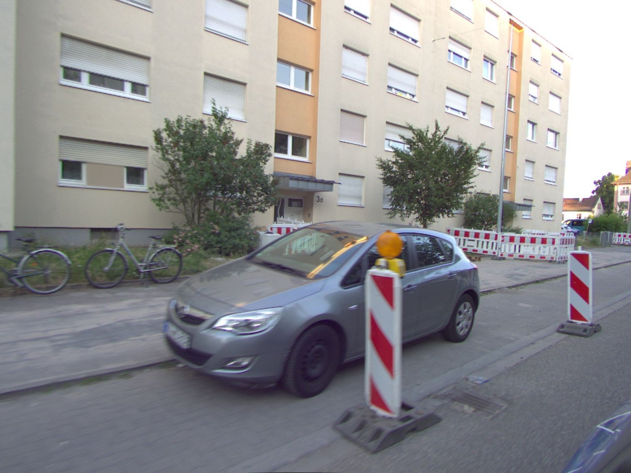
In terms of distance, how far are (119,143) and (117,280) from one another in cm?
637

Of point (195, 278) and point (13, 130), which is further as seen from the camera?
point (13, 130)

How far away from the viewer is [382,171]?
19.2 meters

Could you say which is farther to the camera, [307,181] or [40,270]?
[307,181]

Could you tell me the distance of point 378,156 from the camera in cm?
1604

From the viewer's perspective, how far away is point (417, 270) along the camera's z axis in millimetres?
4483

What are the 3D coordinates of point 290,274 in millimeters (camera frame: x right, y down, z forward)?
(-245, 351, 3772)

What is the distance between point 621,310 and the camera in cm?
776

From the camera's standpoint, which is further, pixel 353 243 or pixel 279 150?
pixel 279 150

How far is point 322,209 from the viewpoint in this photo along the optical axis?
55.8 feet

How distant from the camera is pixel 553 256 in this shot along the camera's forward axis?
16.5m

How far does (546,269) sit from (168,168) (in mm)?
12557

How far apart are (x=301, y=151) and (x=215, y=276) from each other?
14224mm

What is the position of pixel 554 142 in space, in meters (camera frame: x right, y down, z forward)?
(19.14, -7.25, 32.44)

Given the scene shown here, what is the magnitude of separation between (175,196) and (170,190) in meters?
0.29

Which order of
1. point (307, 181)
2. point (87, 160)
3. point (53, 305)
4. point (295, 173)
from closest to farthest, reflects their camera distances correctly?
point (53, 305) < point (87, 160) < point (307, 181) < point (295, 173)

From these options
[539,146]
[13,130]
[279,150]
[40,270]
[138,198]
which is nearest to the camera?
[40,270]

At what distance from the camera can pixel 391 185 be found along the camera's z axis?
17.3m

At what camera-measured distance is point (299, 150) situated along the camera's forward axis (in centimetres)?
1761

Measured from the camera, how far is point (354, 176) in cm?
1827

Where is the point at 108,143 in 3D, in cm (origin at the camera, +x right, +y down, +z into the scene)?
(-633, -274, 1161)

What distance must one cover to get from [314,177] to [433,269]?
1242 centimetres

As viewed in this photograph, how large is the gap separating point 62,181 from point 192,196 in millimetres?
3663
